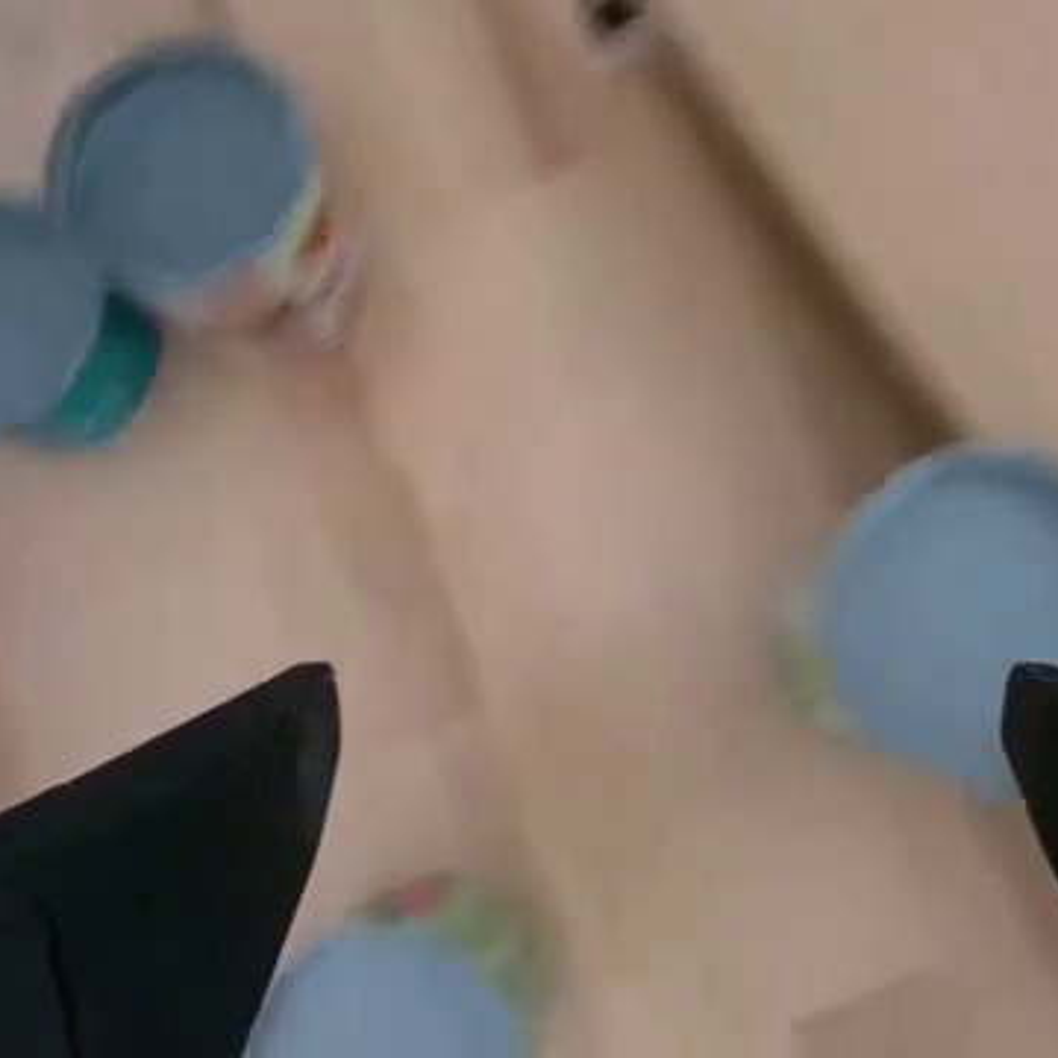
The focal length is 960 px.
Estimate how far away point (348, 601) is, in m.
0.266
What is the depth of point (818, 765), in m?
0.256
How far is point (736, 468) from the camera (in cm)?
26.9
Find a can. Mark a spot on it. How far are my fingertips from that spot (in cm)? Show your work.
Where the fingertips would meet: at (688, 698), depth ≈ 10.9 cm
Can: at (186, 189), depth ≈ 23.2 cm
Ahead = object depth − fingertip depth = 23.2 − 10.9 = 12.3 cm
Right of the fingertips ≈ -11.1 cm
Down from the fingertips ≈ -10.3 cm
Total distance = √(ahead² + right² + down²) = √(12.3² + (-11.1)² + (-10.3)²) = 19.5 cm
